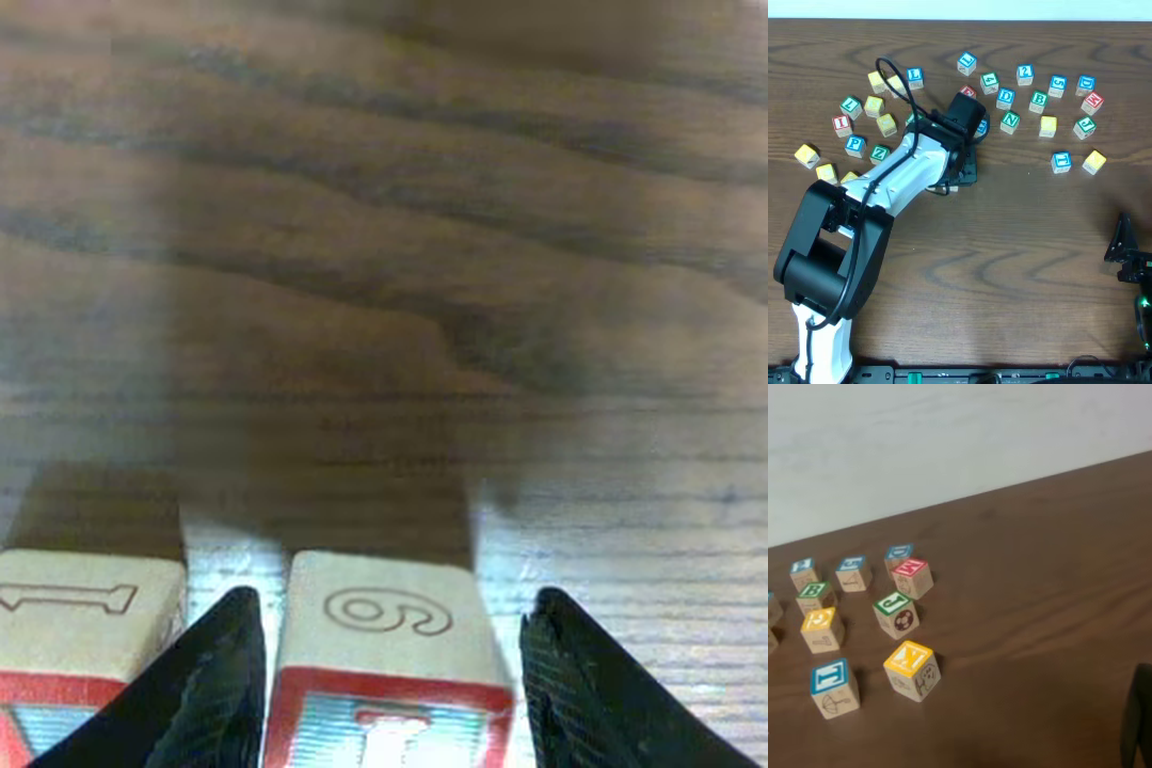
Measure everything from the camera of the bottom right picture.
I'd like to know the width of the yellow block seen at (912, 667). Measure in centimeters. Answer: Around 4.2 cm
Estimate depth: the yellow block seen at (912, 667). Measure in centimeters. Answer: Around 29.2 cm
